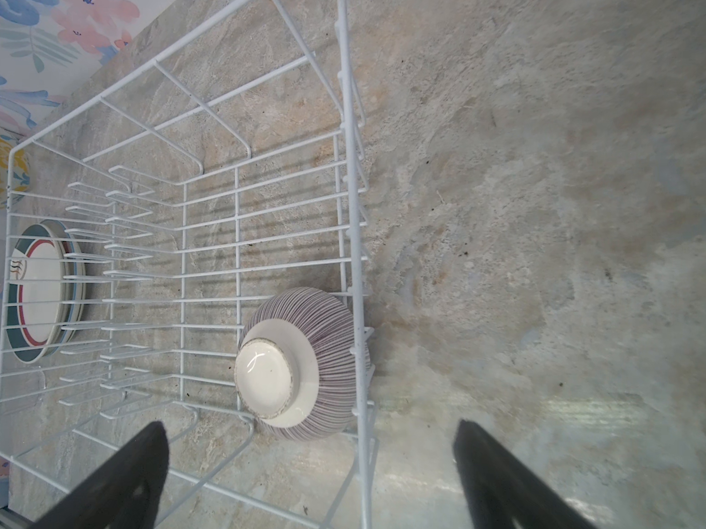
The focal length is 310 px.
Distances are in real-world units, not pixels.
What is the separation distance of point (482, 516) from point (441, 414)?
15.7 centimetres

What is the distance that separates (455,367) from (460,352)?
1.1cm

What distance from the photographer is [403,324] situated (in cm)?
25.0

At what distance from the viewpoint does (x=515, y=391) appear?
0.723ft

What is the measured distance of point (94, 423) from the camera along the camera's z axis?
0.401 metres

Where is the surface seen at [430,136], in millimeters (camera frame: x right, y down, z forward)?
(59, -95, 253)

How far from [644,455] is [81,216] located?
69.4 centimetres

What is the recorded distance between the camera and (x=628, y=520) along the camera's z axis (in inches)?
7.75

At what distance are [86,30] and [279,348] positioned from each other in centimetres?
58.0

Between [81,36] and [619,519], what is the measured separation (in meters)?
0.781

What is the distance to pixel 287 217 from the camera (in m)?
0.298

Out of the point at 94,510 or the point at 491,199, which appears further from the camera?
the point at 491,199

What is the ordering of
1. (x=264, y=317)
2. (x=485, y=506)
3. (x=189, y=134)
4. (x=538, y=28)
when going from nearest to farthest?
(x=485, y=506) < (x=264, y=317) < (x=538, y=28) < (x=189, y=134)

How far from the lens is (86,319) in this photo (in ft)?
1.399

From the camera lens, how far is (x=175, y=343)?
1.140ft

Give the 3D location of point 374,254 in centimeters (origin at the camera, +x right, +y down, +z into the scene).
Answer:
(1.5, -0.8, 26.3)

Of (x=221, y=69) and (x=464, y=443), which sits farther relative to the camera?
(x=221, y=69)

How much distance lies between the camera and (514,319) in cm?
22.4

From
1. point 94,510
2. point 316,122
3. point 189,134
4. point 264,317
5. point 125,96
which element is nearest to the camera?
point 94,510

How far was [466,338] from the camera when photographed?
233 millimetres

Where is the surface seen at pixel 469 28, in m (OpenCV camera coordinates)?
(0.087, -0.169, 0.248)

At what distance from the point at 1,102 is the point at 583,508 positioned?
98.0cm

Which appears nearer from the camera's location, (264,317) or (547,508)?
(547,508)
